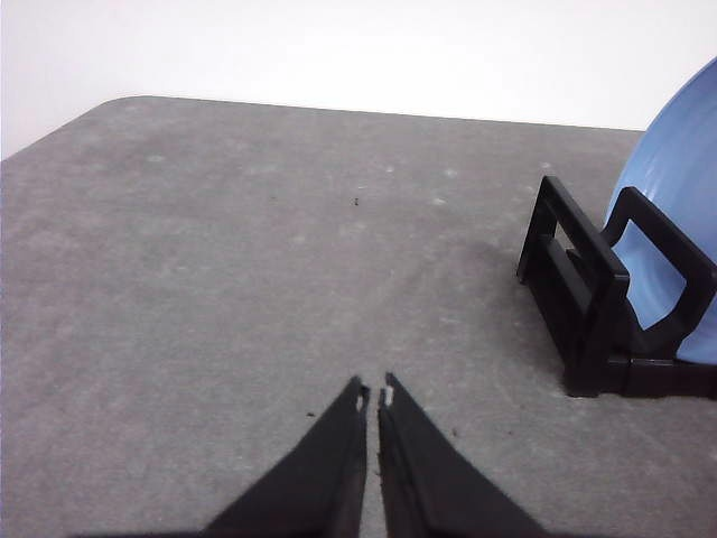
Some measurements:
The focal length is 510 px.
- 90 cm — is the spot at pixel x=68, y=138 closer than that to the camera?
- yes
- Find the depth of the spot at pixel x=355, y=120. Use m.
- 0.670 m
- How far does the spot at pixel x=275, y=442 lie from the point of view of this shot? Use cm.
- 24.4 cm
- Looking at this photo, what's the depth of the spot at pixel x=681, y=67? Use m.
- 0.648 m
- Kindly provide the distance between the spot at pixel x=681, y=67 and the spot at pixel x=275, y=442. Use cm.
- 68.5 cm
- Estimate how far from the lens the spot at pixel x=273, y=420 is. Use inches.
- 10.0 in
